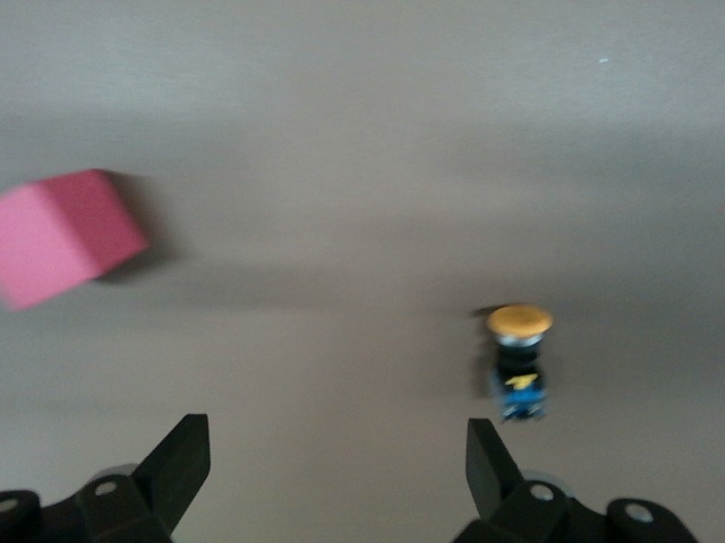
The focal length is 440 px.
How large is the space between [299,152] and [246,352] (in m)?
0.154

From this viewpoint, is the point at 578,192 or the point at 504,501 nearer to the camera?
the point at 504,501

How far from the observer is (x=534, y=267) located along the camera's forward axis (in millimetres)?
308

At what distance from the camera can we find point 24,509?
95 millimetres

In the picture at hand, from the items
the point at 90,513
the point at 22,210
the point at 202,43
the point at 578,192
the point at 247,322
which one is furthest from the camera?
the point at 247,322

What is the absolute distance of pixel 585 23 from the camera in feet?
0.833

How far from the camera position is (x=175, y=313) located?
12.66 inches

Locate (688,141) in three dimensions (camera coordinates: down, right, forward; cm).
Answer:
(-8.6, 20.5, 27.7)

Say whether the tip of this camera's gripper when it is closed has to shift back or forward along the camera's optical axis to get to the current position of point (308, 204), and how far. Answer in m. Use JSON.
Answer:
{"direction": "forward", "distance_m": 0.129}

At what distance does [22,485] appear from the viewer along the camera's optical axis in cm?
38.2

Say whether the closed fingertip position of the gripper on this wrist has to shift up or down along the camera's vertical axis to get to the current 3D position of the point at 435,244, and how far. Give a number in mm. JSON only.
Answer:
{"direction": "up", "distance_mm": 84}

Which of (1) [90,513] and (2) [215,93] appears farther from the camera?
(2) [215,93]

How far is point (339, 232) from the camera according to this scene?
0.982 ft

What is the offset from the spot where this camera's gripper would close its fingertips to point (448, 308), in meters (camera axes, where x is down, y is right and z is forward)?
(-0.039, 0.070, 0.155)

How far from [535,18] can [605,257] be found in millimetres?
161

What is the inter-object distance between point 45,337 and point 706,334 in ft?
1.629

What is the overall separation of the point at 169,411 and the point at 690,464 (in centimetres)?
43.5

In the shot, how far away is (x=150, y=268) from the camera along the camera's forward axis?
1.014 feet

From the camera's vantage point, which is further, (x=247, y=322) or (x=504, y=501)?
(x=247, y=322)

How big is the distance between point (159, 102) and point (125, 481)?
0.238m

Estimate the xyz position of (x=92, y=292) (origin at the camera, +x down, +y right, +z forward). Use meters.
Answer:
(0.012, -0.198, 0.316)

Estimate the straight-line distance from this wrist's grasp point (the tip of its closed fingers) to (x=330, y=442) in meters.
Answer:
0.213

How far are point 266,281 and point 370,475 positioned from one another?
0.635 ft

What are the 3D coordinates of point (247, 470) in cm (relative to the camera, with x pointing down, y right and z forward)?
(16.6, -10.1, 37.3)

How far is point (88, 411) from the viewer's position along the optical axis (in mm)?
353

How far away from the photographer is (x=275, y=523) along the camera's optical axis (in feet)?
1.296

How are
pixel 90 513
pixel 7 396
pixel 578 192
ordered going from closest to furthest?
pixel 90 513, pixel 578 192, pixel 7 396
